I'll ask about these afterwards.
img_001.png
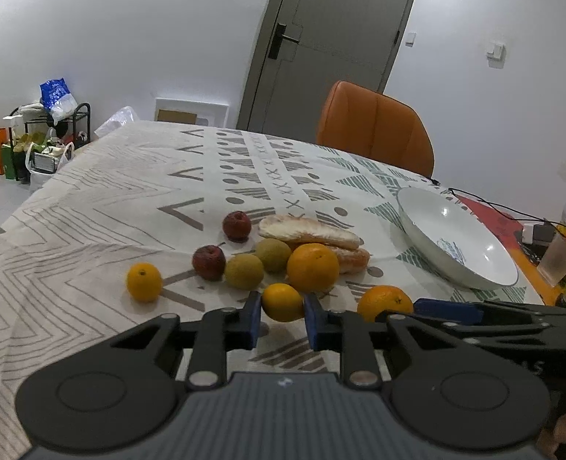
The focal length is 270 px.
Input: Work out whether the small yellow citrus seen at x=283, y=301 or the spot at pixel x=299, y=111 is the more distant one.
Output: The spot at pixel x=299, y=111.
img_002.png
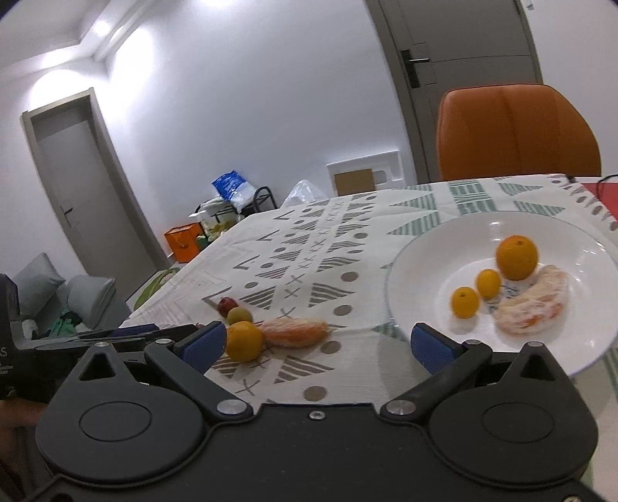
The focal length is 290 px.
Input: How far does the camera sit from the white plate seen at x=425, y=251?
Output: About 10.2 inches.
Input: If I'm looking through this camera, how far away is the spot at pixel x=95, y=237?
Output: About 79.6 inches.
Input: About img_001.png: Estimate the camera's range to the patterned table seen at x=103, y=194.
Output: About 8.9 inches.
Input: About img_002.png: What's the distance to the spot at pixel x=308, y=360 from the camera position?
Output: About 9.1 inches.
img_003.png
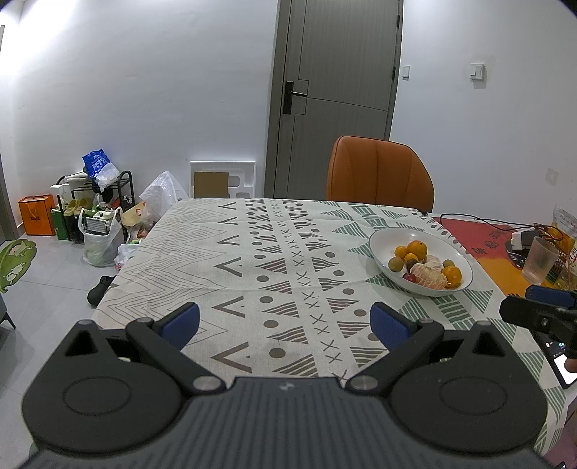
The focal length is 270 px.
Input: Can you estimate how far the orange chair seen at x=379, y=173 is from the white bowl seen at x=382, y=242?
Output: About 22.5 inches.
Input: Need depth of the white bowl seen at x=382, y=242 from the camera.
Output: About 19.1 inches.
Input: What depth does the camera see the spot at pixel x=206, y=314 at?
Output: About 12.8 inches.
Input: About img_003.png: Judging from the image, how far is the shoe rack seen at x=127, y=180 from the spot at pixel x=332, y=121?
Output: About 59.4 inches.
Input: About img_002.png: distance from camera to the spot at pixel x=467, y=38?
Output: About 41.3 inches.
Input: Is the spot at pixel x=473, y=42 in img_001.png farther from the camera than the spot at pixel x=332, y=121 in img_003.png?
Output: No.
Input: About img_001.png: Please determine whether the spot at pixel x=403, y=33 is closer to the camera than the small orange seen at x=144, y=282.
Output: No.
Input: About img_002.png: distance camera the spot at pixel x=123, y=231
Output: About 90.8 inches.
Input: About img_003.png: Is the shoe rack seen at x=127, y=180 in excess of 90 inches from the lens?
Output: No.
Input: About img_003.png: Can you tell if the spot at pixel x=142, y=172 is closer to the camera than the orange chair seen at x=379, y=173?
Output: No.
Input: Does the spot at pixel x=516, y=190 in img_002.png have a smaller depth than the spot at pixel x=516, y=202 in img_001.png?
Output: Yes.
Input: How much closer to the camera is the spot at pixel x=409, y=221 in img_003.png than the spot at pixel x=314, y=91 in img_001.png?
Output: 36.0 inches.
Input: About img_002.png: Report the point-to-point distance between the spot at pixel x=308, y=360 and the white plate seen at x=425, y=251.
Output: About 5.7 inches.
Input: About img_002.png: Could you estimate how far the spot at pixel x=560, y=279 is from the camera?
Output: About 6.7 inches.
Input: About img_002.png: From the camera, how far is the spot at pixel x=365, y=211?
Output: About 17.4 inches.
